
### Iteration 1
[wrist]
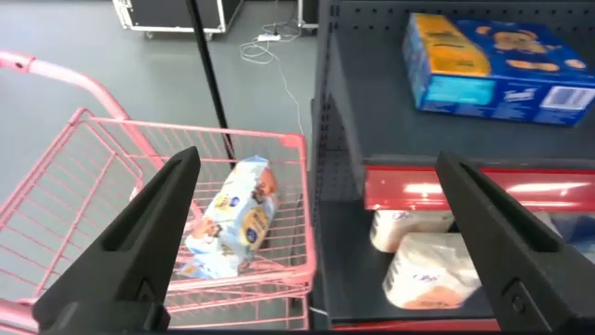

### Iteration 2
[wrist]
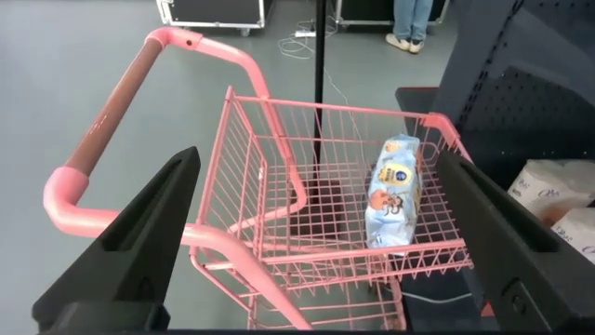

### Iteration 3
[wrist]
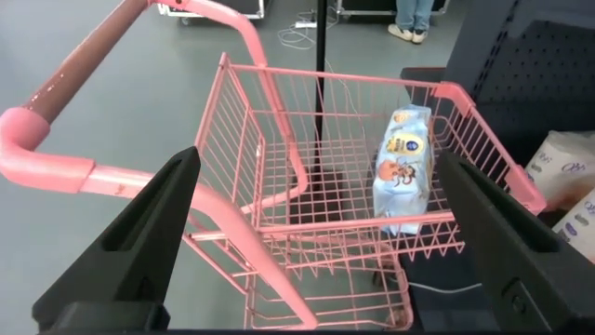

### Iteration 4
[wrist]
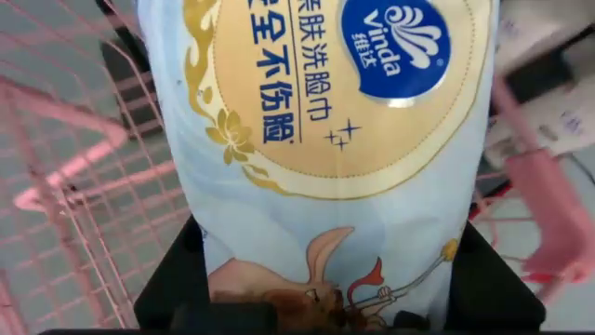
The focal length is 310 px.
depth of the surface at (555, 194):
0.2m
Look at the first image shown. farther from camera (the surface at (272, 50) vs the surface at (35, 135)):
the surface at (272, 50)
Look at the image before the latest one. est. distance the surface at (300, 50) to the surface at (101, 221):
1.6m
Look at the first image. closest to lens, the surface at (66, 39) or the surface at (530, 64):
the surface at (530, 64)
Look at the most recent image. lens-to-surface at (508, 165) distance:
0.2m
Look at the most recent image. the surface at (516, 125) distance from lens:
0.2m
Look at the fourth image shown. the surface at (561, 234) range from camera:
0.2m
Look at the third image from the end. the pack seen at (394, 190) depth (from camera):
0.5m
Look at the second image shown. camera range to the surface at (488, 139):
0.7m
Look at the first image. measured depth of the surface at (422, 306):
0.6m
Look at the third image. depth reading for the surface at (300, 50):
2.2m
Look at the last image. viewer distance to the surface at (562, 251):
0.2m
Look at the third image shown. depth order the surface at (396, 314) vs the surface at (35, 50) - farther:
the surface at (35, 50)
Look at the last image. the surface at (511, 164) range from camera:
0.2m
